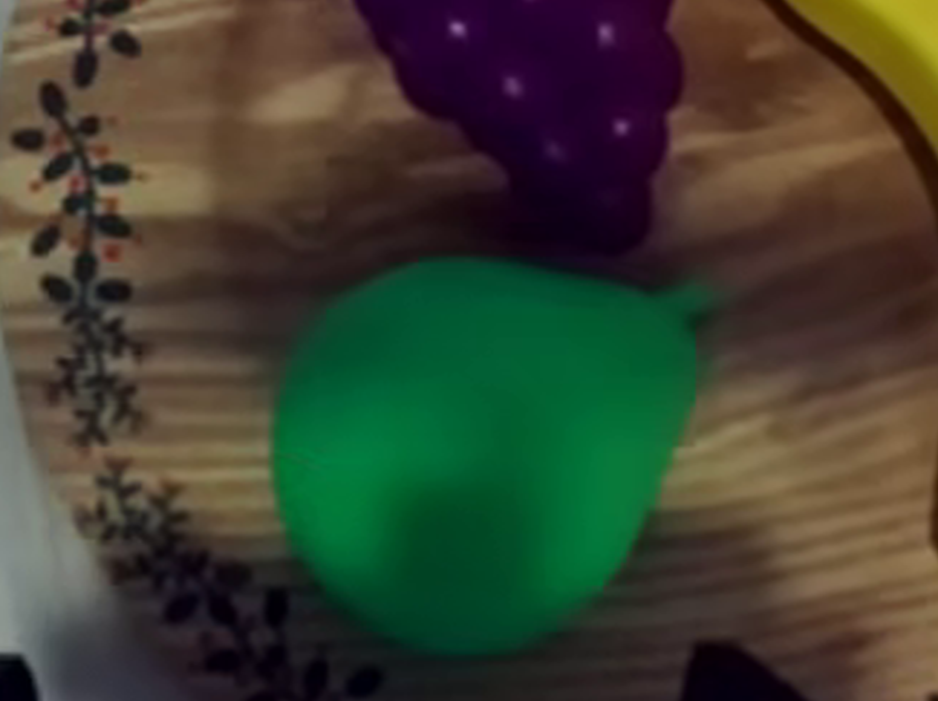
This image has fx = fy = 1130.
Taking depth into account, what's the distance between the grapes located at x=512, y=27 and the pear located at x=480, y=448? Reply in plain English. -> My estimate is 74 millimetres.
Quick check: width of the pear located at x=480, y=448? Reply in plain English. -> I'd put it at 63 millimetres.
